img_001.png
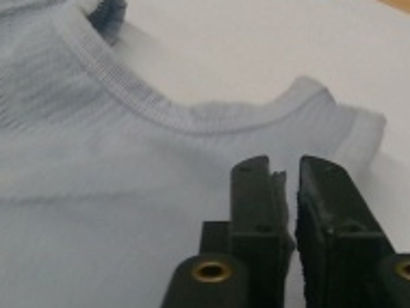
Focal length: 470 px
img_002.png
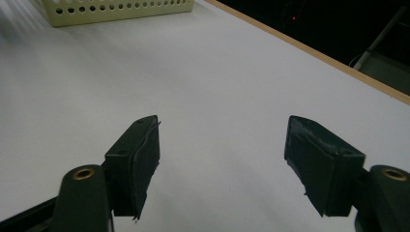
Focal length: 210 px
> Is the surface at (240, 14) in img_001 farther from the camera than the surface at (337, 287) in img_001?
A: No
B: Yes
B
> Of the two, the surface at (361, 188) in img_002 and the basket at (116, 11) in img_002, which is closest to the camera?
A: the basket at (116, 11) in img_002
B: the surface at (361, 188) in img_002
B
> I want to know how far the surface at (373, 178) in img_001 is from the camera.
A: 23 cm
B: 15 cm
A
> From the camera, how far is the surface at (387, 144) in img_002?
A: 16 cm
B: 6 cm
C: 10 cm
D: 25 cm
D
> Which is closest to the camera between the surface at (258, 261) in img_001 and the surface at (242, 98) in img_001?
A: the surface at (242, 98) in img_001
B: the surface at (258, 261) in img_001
B
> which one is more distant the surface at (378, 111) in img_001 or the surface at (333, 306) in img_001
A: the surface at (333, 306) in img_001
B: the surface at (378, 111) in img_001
B
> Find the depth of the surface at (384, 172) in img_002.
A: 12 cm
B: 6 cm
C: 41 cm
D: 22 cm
B
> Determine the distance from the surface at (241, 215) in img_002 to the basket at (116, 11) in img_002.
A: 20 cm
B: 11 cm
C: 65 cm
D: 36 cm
D
